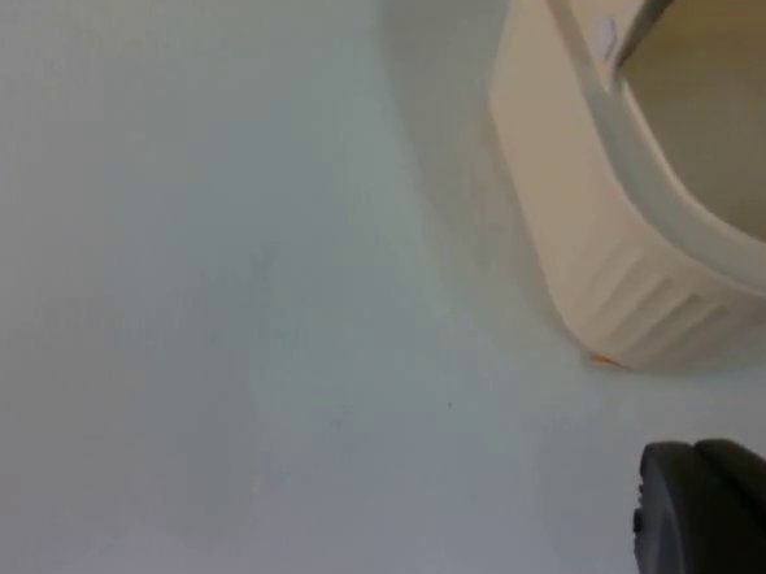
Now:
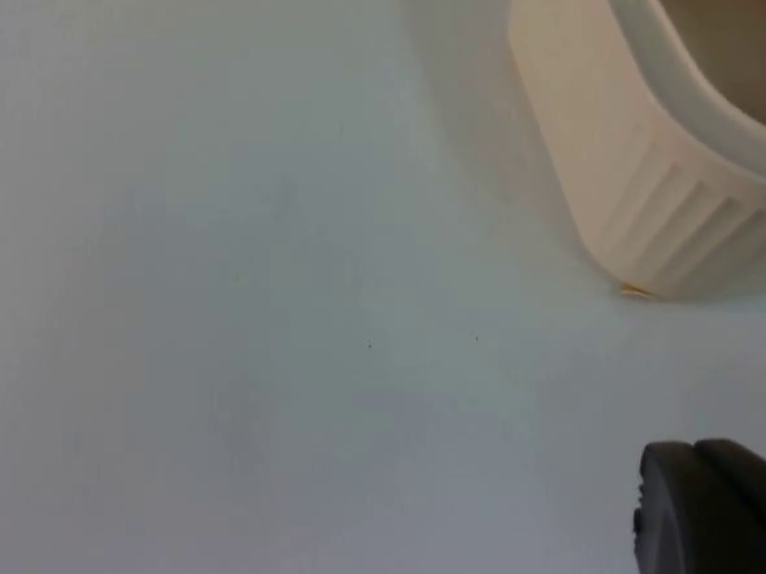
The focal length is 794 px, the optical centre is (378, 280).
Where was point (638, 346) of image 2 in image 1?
[607, 416]
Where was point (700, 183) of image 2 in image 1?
[668, 277]
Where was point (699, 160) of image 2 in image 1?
[667, 257]
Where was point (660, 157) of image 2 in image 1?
[631, 249]
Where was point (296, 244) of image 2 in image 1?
[278, 305]
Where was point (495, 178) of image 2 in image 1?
[474, 244]
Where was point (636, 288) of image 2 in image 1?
[608, 359]
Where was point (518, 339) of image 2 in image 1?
[492, 406]
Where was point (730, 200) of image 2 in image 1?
[696, 294]
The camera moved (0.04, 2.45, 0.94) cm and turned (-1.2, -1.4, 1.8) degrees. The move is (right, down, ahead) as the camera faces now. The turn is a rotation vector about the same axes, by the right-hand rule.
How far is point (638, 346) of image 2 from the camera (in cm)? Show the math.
Match in image 1: (607, 416)
Lens distortion: small
With the camera's turn undone = (607, 416) rotated by (1.2, 1.4, -1.8) degrees = (631, 392)
Parallax in y = 392 - 346 = 46 px
Pixels from centre = 392 - 280 = 112 px
Depth = (focal length × move down - pixels from centre × move ahead) / parallax = (794 × 2.45 - 112 × 0.94) / 46 = (1945.3 - 105.28) / 46 = 1840.02 / 46 = 40.0 cm
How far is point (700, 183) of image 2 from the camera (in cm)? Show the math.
Match in image 1: (668, 277)
Lens distortion: small
With the camera's turn undone = (668, 277) rotated by (1.2, 1.4, -1.8) degrees = (690, 251)
Parallax in y = 251 - 183 = 68 px
Pixels from centre = 251 - 280 = -29 px
Depth = (focal length × move down - pixels from centre × move ahead) / parallax = (794 × 2.45 - (-29) × 0.94) / 68 = (1945.3 - (-27.26)) / 68 = 1972.56 / 68 = 29.0 cm
